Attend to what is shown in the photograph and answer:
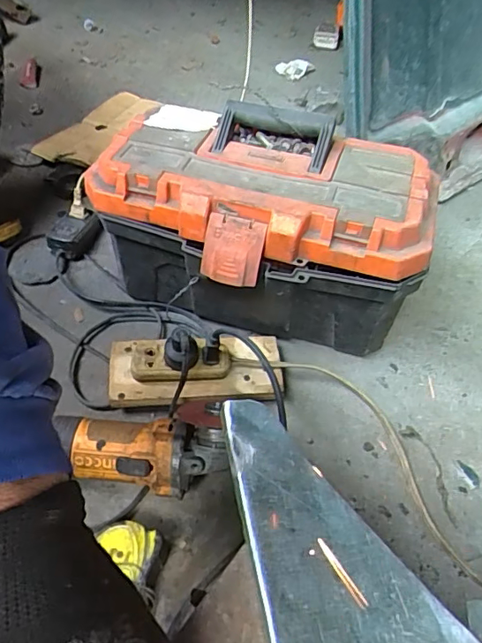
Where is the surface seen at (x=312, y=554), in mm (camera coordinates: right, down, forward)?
(35, 114, 253)

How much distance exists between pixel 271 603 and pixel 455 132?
0.835 meters

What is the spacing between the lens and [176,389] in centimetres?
57.7

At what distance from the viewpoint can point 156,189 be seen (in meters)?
0.555

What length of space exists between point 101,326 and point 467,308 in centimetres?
51.0

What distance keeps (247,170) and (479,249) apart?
0.449m

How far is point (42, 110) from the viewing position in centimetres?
106.8

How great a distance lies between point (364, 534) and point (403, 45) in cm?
72.5

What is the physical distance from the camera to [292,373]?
64.1 cm

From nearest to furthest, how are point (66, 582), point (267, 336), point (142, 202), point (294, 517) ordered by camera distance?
point (66, 582) → point (294, 517) → point (142, 202) → point (267, 336)

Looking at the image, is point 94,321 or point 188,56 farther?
point 188,56

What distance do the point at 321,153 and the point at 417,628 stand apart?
19.33 inches

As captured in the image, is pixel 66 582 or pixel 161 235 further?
pixel 161 235

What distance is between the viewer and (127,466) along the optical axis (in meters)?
0.490

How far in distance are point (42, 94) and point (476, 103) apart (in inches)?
35.14

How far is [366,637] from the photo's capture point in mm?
233

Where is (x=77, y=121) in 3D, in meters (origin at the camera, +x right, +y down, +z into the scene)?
(-0.327, -0.400, 1.028)

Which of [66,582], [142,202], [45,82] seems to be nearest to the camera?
[66,582]

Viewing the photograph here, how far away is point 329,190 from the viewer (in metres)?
0.553

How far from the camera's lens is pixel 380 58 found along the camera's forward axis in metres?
0.727

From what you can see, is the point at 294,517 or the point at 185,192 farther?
the point at 185,192

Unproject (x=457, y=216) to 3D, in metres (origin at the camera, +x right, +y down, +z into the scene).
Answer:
(0.367, -0.177, 0.872)

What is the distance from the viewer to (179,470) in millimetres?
486
